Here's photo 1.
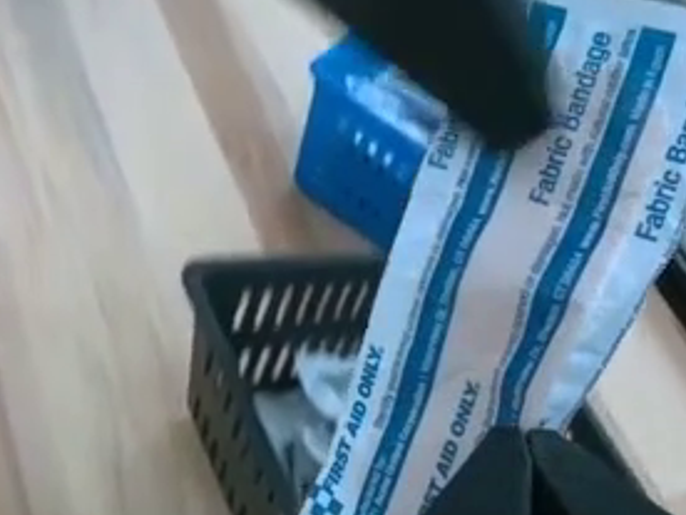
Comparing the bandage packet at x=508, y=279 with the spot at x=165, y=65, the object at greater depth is the spot at x=165, y=65.
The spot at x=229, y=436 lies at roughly 208mm from the camera.
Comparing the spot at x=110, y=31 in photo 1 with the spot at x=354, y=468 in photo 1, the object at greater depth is the spot at x=110, y=31 in photo 1.
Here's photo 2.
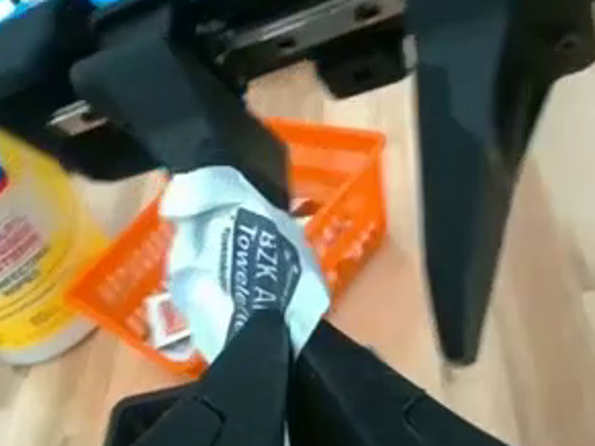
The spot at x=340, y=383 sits 79mm from the camera.
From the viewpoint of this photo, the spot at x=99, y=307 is 354mm away.
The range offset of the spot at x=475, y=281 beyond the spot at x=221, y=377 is 52mm.
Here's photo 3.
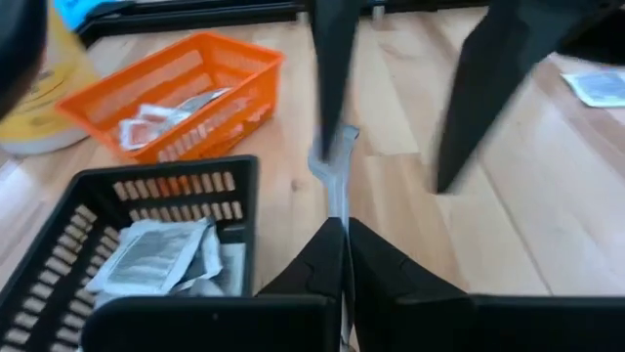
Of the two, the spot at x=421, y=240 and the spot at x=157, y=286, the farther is the spot at x=421, y=240.
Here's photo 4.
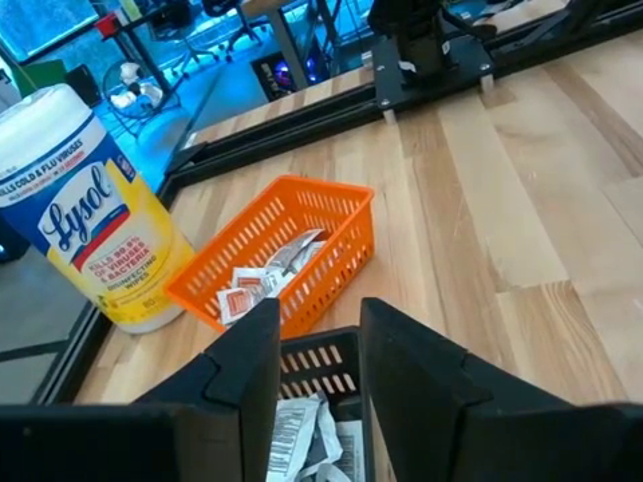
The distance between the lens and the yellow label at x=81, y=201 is 322mm.
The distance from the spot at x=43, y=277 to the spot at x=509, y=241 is 3023mm.
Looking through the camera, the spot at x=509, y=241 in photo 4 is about 330mm away.
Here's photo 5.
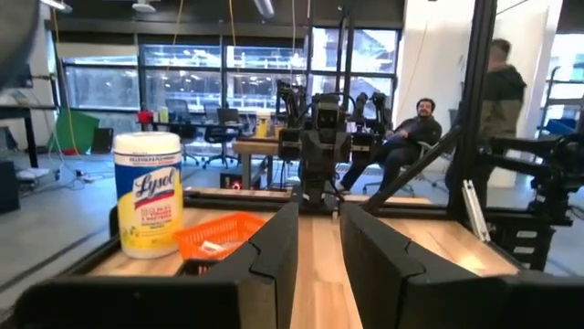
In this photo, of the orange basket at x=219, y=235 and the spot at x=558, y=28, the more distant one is the spot at x=558, y=28.
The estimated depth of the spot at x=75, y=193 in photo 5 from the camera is 3614mm.
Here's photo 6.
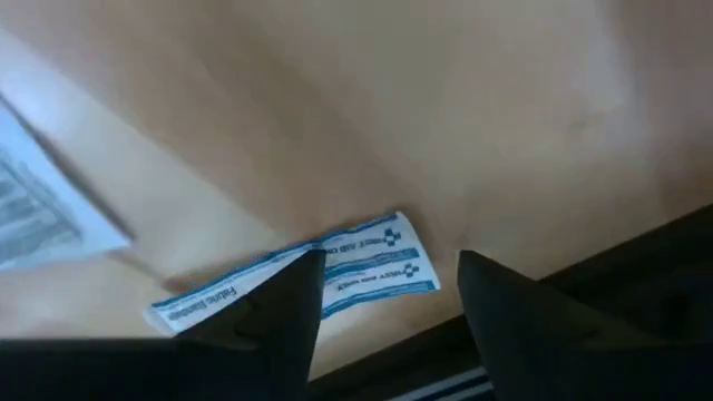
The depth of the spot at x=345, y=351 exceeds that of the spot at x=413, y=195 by 45mm.
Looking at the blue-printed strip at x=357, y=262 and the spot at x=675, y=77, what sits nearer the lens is the spot at x=675, y=77.
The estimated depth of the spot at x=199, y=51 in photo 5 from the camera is 4601mm.
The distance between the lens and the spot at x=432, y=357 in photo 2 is 301mm.
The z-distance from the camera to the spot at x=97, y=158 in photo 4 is 326mm.
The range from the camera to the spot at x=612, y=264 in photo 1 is 110mm.
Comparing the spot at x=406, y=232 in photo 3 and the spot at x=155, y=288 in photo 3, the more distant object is the spot at x=406, y=232 in photo 3.
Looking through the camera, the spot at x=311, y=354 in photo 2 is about 88mm away.
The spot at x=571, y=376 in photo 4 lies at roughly 245mm from the camera.
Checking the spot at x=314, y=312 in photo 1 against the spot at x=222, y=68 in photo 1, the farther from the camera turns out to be the spot at x=222, y=68 in photo 1.
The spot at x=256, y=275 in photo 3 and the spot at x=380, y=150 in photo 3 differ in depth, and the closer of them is the spot at x=256, y=275 in photo 3.
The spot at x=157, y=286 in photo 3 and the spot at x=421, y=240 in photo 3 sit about 164mm from each other.
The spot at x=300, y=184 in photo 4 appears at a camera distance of 393mm.
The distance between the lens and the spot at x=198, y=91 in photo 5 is 4710mm.
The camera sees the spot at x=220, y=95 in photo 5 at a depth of 4690mm.
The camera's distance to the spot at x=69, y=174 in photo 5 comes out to 4456mm.
